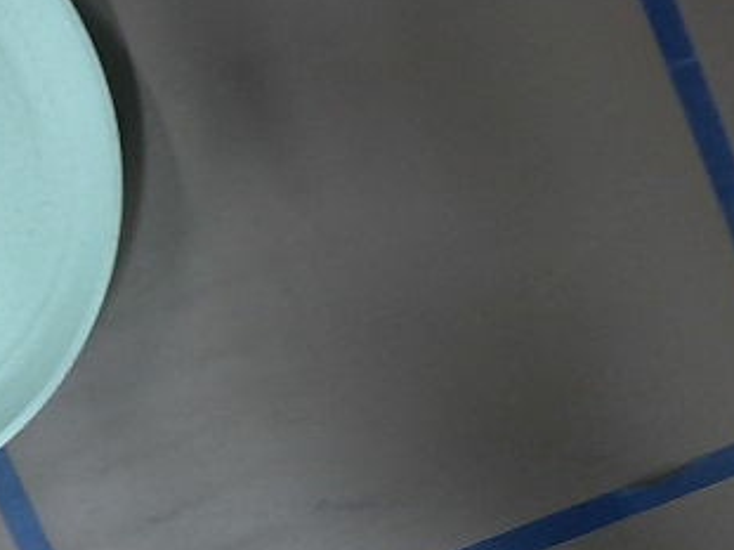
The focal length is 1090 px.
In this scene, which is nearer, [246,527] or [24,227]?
[24,227]

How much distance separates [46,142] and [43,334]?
0.057 metres

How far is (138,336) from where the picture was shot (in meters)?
0.334

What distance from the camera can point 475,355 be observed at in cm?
34.1

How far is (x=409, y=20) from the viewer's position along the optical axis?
0.323 meters

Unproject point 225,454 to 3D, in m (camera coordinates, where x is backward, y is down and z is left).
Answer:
(-0.342, 0.055, 0.044)

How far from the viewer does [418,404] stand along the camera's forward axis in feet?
1.125

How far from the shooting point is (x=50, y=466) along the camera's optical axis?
34.0 centimetres

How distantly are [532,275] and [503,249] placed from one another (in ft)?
0.039

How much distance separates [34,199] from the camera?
322 mm

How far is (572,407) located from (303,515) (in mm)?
90

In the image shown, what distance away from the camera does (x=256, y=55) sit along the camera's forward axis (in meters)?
0.322

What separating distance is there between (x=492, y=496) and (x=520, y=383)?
0.037m

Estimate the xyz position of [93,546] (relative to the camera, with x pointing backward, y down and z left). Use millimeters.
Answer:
(-345, 85, 86)

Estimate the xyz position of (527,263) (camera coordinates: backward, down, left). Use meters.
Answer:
(-0.337, -0.004, -0.049)

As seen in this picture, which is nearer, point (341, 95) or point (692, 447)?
point (341, 95)

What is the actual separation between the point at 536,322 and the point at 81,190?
0.470 feet

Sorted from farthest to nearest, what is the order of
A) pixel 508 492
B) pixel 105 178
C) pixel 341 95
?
pixel 508 492, pixel 341 95, pixel 105 178

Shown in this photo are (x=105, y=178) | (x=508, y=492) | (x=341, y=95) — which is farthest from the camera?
(x=508, y=492)

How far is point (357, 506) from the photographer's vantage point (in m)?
0.347

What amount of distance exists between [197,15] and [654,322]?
16.8 cm

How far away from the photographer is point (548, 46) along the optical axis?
32.7 centimetres
